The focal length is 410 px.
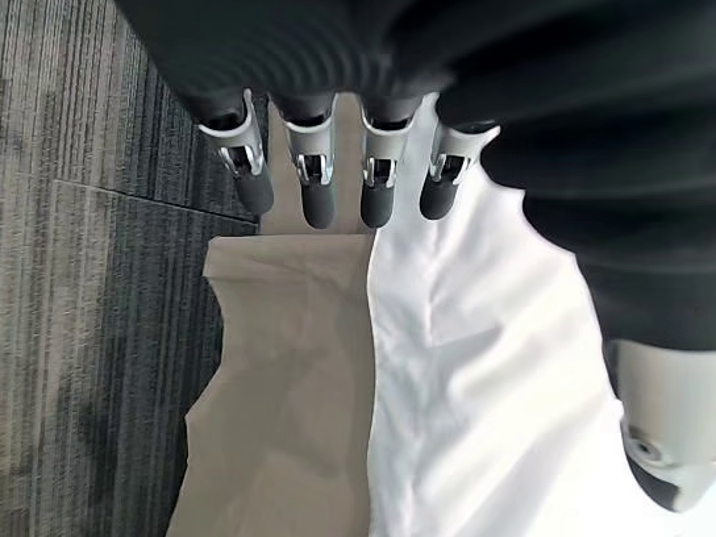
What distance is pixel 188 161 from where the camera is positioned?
69.7cm

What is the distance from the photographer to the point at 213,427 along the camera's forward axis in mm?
483

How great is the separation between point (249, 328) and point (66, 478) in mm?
443

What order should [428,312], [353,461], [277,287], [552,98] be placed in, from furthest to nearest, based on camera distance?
[277,287] > [353,461] > [428,312] > [552,98]

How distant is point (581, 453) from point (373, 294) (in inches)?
7.10

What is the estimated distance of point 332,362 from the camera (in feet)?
1.19

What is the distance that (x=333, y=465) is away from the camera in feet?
1.14

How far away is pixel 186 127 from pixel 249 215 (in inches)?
6.42

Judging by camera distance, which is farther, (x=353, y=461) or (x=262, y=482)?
(x=262, y=482)

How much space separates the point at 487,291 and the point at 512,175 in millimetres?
195

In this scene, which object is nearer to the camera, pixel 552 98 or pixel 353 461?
pixel 552 98

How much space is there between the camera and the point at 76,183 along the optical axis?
613 mm

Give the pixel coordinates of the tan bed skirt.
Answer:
(278, 419)

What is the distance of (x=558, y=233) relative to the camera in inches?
2.61

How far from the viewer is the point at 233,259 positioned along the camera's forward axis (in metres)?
0.42

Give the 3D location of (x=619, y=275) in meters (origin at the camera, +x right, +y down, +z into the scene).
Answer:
(0.040, 0.001, 0.062)

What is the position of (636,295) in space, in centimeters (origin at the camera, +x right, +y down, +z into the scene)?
(4.3, 0.4, 6.2)

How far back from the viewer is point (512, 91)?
58mm
